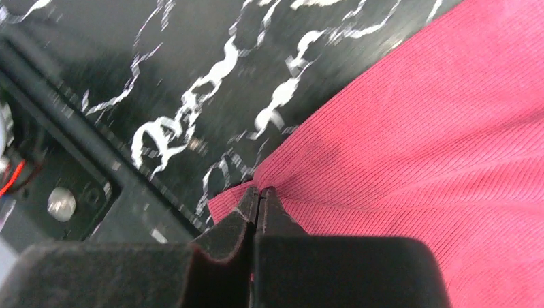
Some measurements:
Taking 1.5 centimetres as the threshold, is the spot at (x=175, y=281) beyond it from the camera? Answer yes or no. yes
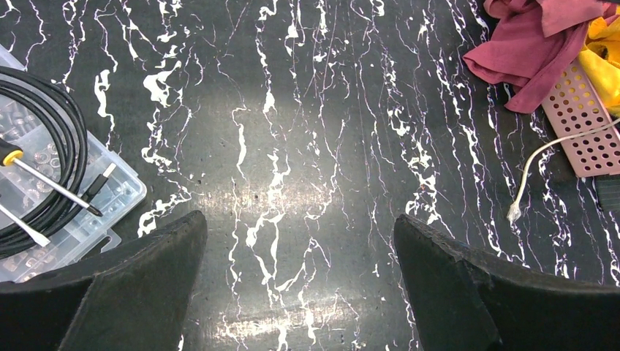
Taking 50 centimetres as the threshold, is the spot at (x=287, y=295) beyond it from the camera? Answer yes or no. no
